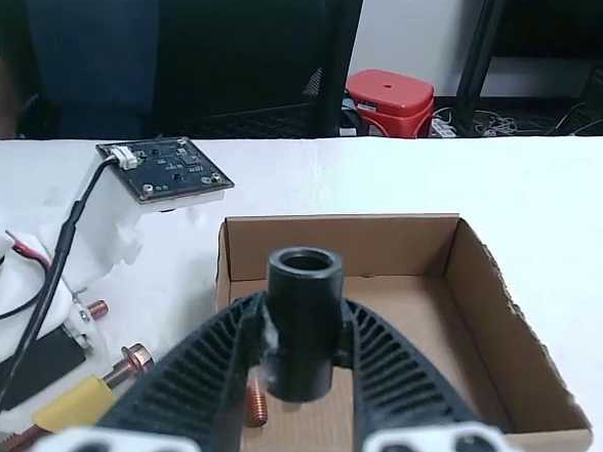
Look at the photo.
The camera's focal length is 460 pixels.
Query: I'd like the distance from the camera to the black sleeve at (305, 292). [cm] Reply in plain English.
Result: That's 11.3 centimetres.
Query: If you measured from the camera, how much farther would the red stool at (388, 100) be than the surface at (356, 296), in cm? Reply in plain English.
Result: Just about 92.9 centimetres.
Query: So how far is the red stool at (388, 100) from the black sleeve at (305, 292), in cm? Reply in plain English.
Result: About 118.1 centimetres apart.
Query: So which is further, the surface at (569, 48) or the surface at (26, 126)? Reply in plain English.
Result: My answer is the surface at (569, 48).
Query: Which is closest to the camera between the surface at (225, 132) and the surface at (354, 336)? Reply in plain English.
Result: Should be the surface at (354, 336).
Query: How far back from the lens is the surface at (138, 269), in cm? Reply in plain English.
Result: That's 30.9 centimetres.
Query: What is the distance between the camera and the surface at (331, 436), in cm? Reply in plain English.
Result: 22.0 centimetres, roughly.
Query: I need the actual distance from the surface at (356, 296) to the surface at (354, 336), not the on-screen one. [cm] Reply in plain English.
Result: My estimate is 18.0 centimetres.
